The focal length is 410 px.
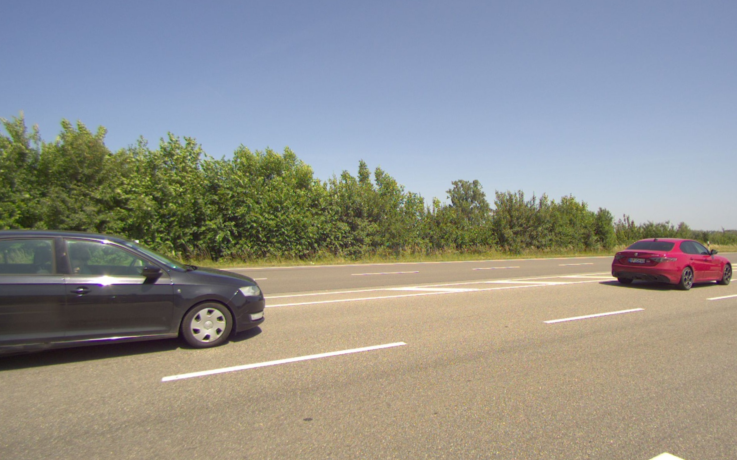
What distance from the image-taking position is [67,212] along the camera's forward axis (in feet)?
55.2

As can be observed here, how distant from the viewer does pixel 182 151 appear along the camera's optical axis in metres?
19.4

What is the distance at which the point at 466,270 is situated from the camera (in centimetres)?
1517

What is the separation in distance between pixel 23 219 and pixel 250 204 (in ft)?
28.5

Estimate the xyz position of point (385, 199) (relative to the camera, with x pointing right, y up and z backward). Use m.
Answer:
(1.07, 1.78, -24.92)

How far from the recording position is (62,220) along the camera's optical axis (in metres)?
17.0

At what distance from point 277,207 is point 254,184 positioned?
6.06 ft

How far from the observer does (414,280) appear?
12.2 metres

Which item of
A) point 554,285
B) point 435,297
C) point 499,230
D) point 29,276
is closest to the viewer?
point 29,276

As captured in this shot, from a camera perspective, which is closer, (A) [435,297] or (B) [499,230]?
(A) [435,297]

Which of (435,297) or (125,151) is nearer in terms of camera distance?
(435,297)

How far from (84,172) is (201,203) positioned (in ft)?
15.5

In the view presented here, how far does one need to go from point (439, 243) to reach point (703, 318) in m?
20.6

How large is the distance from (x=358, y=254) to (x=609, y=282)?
1372 centimetres

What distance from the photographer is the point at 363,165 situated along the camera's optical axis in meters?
26.8

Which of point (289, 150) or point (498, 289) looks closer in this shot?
point (498, 289)

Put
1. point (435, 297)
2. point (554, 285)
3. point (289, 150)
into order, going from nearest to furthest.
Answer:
1. point (435, 297)
2. point (554, 285)
3. point (289, 150)

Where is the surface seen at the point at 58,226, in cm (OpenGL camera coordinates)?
(-1242, 13, -1670)

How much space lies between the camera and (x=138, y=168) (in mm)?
18985

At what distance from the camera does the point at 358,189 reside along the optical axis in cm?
2366

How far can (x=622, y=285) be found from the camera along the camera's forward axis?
1145cm

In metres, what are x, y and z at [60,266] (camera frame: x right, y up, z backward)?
(-3.33, -0.39, -4.51)

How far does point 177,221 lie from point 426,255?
13.4 meters
